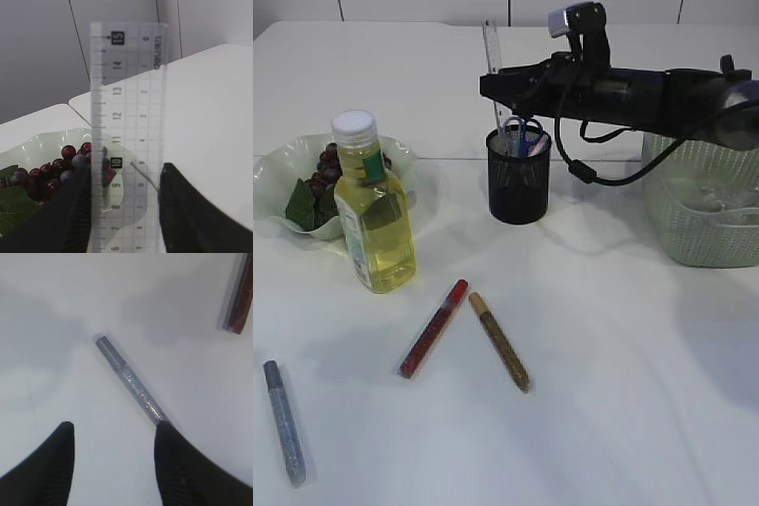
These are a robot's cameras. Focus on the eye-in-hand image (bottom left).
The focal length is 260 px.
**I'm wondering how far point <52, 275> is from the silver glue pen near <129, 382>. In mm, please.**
approx 118 millimetres

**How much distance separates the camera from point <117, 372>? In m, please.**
Close to 0.240 metres.

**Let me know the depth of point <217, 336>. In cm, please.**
It's 26.1 centimetres away.

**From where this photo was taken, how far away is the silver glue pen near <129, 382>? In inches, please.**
The silver glue pen near <129, 382> sits about 9.5 inches away.

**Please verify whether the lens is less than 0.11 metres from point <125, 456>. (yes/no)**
No.

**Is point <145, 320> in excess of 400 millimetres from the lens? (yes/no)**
No.

